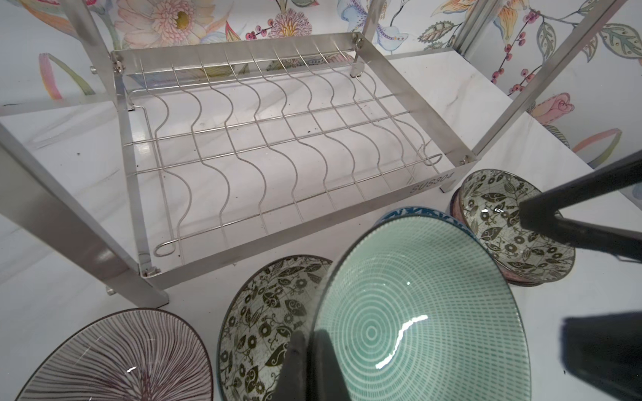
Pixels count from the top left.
[request] How far from the camera would you say the black-white floral bowl at column 265, row 322 is? Answer in a sentence.
[reply] Looking through the camera, the black-white floral bowl at column 265, row 322 is about 215 mm away.
[request] Which lies at the greater depth: the dish rack at column 265, row 137 or the striped pinkish bowl at column 115, row 373? Answer in a sentence.
[reply] Of the pair the dish rack at column 265, row 137 and the striped pinkish bowl at column 115, row 373, the one farther out is the dish rack.
[request] does the pale celadon bowl at column 423, row 334 sit further than 80 mm away from the lens
Reply YES or NO.
[reply] YES
[request] How far back is the spot at pixel column 569, row 89 relative to the spot at pixel column 40, row 59, as seen by the camera? Answer in a sentence.
[reply] The distance from the camera to the spot at pixel column 569, row 89 minus the distance to the spot at pixel column 40, row 59 comes out to 214 mm.
[request] Measure the pale celadon bowl at column 423, row 334 to the dish rack at column 265, row 137, straight line. Answer in a sentence.
[reply] As the crow flies, the pale celadon bowl at column 423, row 334 to the dish rack at column 265, row 137 is 293 mm.
[request] Okay, the spot at pixel column 72, row 286 versus the spot at pixel column 233, row 54: which one's closer to the camera? Answer in a sentence.
[reply] The spot at pixel column 72, row 286 and the spot at pixel column 233, row 54 differ in depth, and the closer of them is the spot at pixel column 72, row 286.
